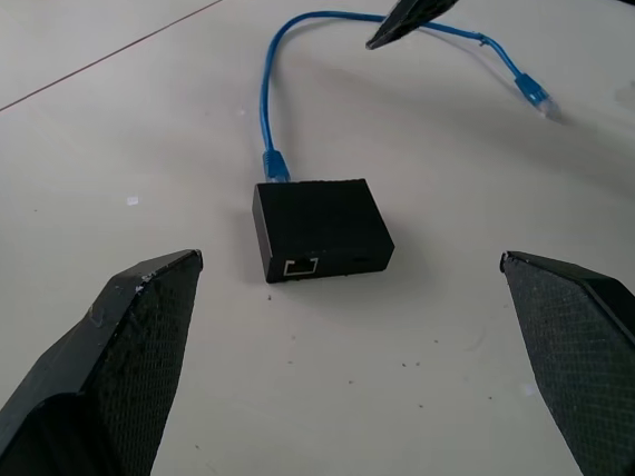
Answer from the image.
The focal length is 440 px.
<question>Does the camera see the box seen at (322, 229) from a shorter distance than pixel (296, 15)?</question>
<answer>yes</answer>
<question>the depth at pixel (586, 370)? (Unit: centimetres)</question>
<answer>7.2</answer>
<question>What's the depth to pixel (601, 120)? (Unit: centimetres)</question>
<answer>33.0</answer>
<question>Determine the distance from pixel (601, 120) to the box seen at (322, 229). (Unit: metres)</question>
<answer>0.269</answer>
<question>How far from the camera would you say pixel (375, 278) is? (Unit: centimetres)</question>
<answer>19.9</answer>
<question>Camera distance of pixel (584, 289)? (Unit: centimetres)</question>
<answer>7.3</answer>
